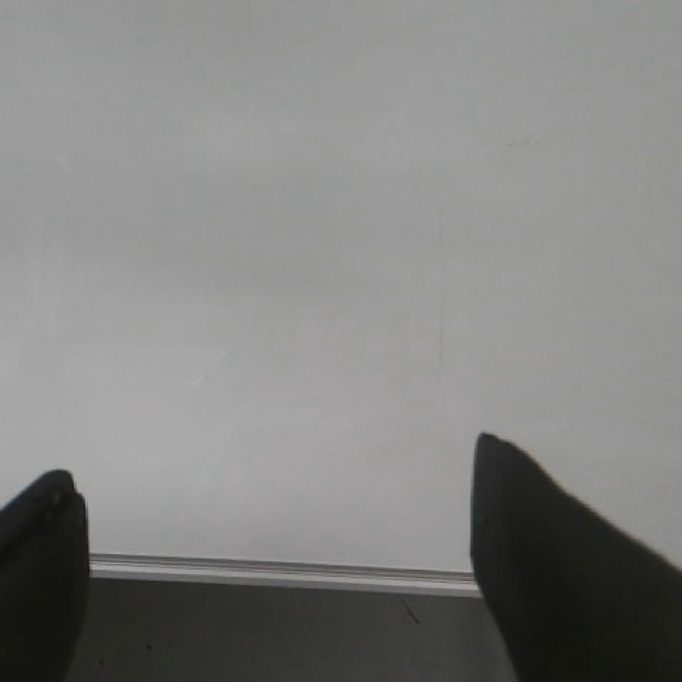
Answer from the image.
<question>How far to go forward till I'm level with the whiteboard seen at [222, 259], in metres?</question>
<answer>0.217 metres.</answer>
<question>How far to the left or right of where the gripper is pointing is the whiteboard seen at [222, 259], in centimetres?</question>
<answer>Left 2.7 centimetres.</answer>
